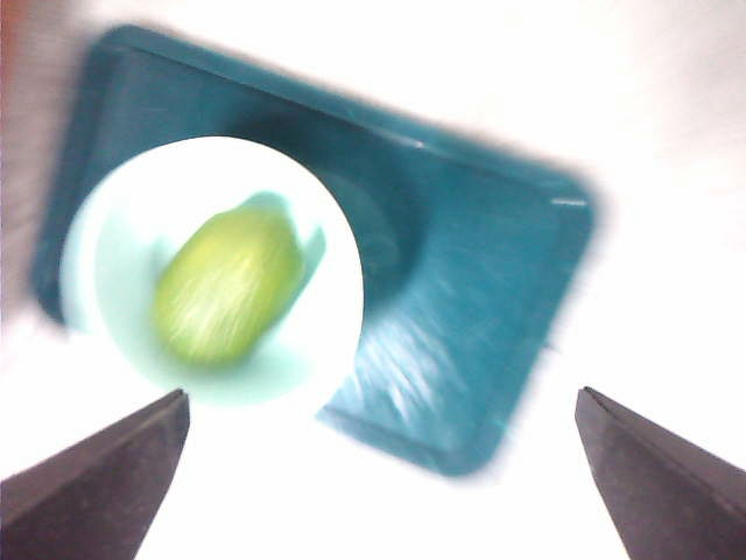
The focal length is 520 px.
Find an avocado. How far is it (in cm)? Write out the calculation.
Position in the image: (229, 284)
Edges: (169, 354), (286, 217)
Apparent size = √((286 − 169)² + (354 − 217)²) = 180 px
Real size ≈ 7.9 cm
Distance from the camera = focal length × real size / apparent size = 520 × 7.9 / 180 = 22.8 cm
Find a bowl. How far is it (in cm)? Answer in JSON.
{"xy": [117, 244], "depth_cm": 22.5}
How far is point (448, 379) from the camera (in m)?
0.26
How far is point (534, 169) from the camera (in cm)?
23.7
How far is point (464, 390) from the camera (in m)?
0.26
